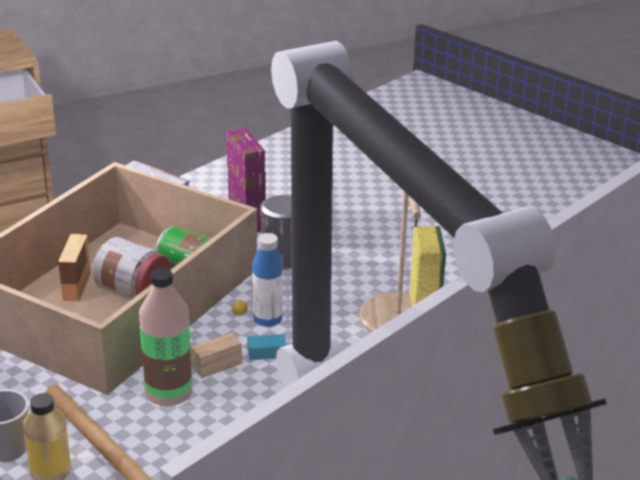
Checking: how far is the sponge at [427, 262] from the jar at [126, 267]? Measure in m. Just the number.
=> 0.54
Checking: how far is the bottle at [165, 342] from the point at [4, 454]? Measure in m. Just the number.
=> 0.26
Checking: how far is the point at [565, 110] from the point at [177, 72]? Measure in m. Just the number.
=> 2.45
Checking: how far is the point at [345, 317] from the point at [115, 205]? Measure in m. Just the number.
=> 0.49
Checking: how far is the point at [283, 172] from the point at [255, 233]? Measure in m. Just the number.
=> 0.36
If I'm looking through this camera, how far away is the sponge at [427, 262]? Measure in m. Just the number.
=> 1.63
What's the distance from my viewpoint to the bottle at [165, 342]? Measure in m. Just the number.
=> 1.70
